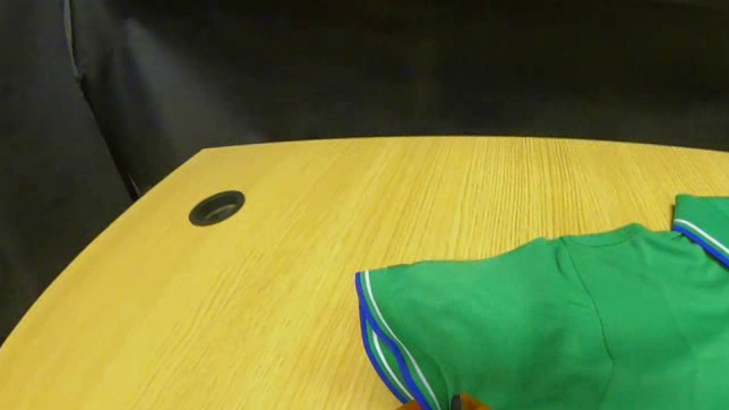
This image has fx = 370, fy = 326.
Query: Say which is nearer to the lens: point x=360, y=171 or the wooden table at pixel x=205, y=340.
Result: The wooden table at pixel x=205, y=340.
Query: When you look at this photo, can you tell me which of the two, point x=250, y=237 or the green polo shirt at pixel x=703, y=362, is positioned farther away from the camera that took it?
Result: Point x=250, y=237.
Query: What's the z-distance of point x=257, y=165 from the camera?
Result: 38.9 centimeters.
